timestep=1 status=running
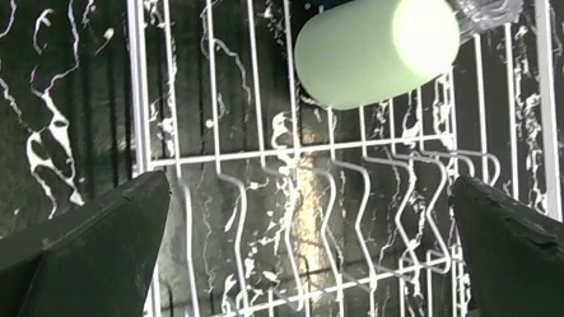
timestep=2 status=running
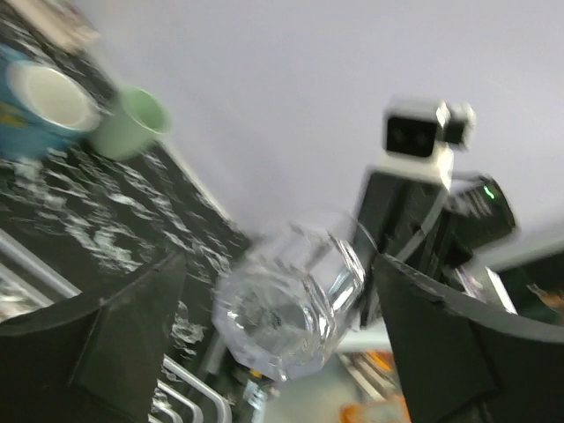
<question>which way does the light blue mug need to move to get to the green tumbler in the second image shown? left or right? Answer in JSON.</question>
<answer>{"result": "right"}</answer>
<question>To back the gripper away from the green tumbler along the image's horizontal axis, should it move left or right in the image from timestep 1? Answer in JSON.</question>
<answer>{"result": "left"}</answer>
